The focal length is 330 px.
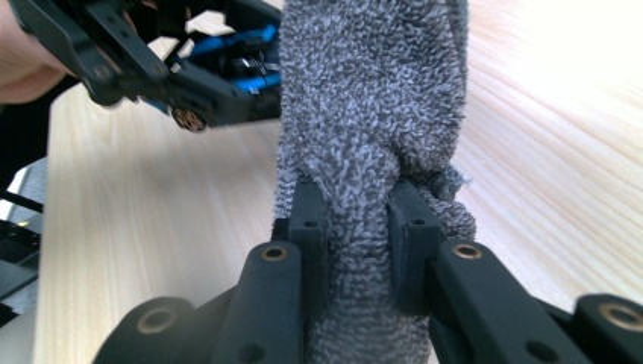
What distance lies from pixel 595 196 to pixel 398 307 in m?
0.158

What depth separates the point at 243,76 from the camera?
0.170 meters

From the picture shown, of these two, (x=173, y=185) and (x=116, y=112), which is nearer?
(x=173, y=185)

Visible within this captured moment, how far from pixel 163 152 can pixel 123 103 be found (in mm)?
126

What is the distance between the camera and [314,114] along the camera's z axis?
0.100 m

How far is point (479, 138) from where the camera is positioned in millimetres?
214

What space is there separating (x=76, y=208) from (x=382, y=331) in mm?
313

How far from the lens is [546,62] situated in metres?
0.233

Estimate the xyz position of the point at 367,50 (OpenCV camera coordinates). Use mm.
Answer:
(14, -38, 96)

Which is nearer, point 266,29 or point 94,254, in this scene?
point 266,29

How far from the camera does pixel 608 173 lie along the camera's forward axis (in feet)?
0.585

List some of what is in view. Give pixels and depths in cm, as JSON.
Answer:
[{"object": "grey cloth", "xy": [372, 99], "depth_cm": 9.4}]

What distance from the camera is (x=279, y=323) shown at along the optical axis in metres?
0.052

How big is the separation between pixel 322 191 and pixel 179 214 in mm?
192

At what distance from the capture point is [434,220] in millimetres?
77

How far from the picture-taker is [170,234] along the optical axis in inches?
9.57

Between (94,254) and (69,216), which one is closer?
(94,254)

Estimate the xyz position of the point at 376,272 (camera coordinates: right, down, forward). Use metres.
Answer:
(0.014, 0.024, 0.086)
